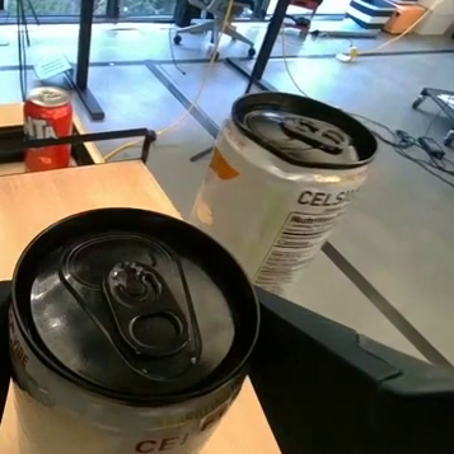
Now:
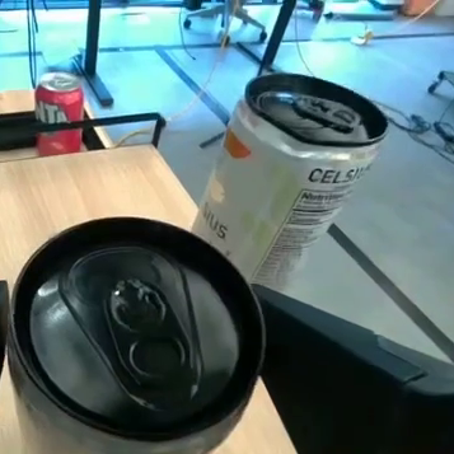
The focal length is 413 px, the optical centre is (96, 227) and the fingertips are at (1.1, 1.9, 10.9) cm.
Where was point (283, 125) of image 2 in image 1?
[271, 145]
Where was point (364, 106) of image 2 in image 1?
[353, 126]
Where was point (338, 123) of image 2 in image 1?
[327, 144]
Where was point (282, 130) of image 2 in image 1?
[270, 151]
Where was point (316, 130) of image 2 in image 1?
[304, 151]
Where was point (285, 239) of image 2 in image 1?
[274, 263]
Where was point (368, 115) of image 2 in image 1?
[357, 135]
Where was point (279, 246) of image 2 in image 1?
[268, 269]
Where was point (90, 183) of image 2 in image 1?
[79, 199]
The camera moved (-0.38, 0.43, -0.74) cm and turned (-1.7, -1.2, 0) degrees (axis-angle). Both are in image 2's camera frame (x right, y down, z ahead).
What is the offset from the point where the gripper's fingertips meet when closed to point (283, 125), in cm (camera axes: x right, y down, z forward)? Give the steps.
Match in image 1: (271, 145)
Lens distortion: small
Corrected for the turn = (271, 145) rotated by (1.7, 1.2, 0) degrees = (282, 131)
Disparity in y = 131 - 125 = 6 px, too small to triangulate
Depth by eye: about 15.2 cm
Right of the camera = (x - centre x) * depth / focal length = (283 - 96) * 15.2 / 413 = 6.9 cm
Down from the camera = (y - centre y) * depth / focal length = (125 - 227) * 15.2 / 413 = -3.8 cm
Offset = (right, down, depth) - fingertips = (6.9, -3.8, 15.2) - (1.1, 1.9, 10.9) = (5.8, -5.7, 4.3) cm
Between the fingers? no
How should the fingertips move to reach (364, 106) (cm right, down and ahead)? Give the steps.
Match in image 1: (353, 126)
Lens distortion: small
Corrected for the turn = (353, 126) rotated by (1.7, 1.2, 0) degrees = (367, 111)
Disparity in y = 111 - 106 = 5 px, too small to triangulate
Depth by eye: about 16.5 cm
Right of the camera = (x - centre x) * depth / focal length = (364 - 96) * 16.5 / 413 = 10.7 cm
Down from the camera = (y - centre y) * depth / focal length = (106 - 227) * 16.5 / 413 = -4.8 cm
Offset = (right, down, depth) - fingertips = (10.7, -4.8, 16.5) - (1.1, 1.9, 10.9) = (9.6, -6.7, 5.6) cm
Between the fingers? no
